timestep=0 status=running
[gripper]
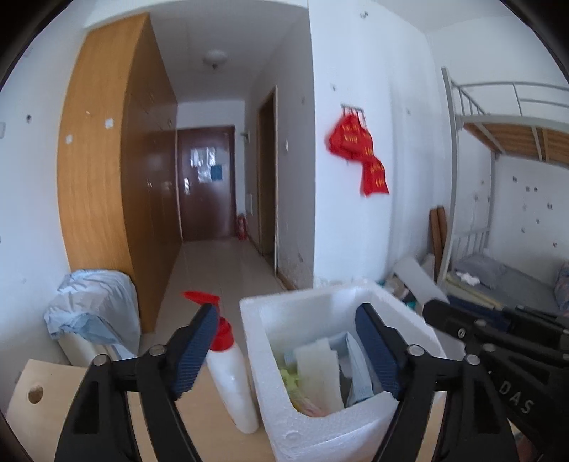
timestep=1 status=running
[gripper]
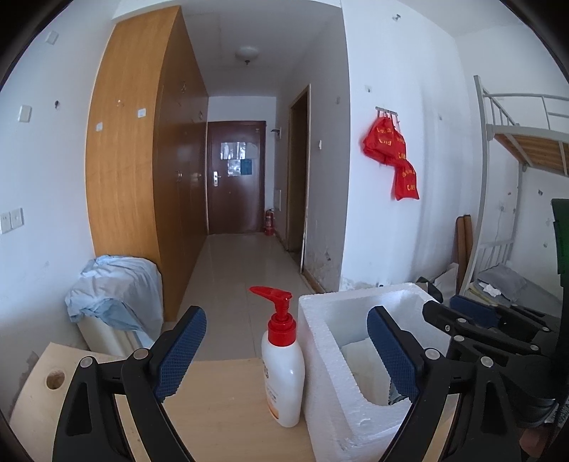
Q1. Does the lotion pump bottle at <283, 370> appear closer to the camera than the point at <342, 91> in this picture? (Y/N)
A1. Y

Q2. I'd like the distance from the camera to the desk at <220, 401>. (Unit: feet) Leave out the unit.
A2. 0.8

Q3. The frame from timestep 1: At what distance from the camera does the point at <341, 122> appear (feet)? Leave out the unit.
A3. 4.3

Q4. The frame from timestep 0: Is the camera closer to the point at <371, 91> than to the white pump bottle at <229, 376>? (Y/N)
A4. N

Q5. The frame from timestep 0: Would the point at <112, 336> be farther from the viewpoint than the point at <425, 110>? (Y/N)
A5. N

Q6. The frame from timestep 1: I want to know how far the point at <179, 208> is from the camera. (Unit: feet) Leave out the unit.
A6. 6.1

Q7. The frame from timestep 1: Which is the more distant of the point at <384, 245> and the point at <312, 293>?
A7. point at <312, 293>

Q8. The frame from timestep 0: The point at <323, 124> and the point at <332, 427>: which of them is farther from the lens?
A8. point at <323, 124>

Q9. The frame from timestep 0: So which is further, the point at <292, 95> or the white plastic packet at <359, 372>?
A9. point at <292, 95>

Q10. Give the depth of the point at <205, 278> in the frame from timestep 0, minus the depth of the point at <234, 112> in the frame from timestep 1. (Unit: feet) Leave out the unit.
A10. -3.0

